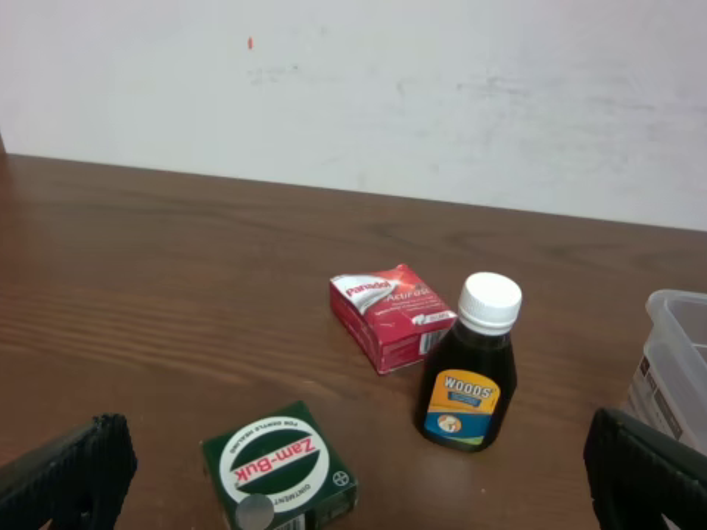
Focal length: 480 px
Is the gripper to the left of the green box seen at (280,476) in the image?
=> no
Looking through the gripper camera, what's the vertical distance between the gripper's aim line and the green box?
=> Target offset 0.128 meters down.
Q: lateral offset of the red-and-white packet from the end effector's fingertips.
=> 0.034 meters right, more or less.
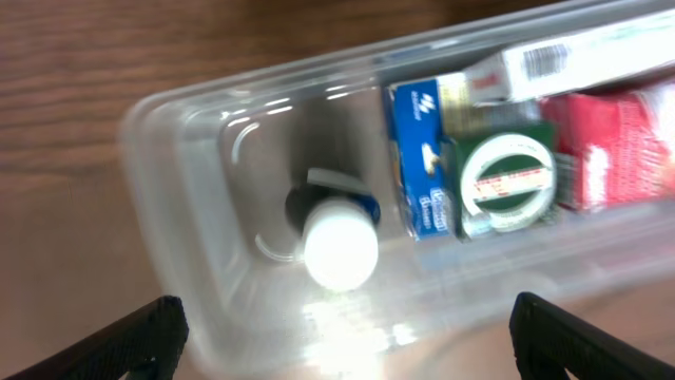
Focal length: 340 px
Is the gripper to the left of the red-and-white packet in the image?
=> yes
Looking through the gripper camera, what's the vertical distance between the gripper's aim line and the red-and-white packet?
=> Target offset 0.022 meters up.
Q: lateral offset of the blue package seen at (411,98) from the end effector's fingertips.
=> 0.044 meters right, more or less.
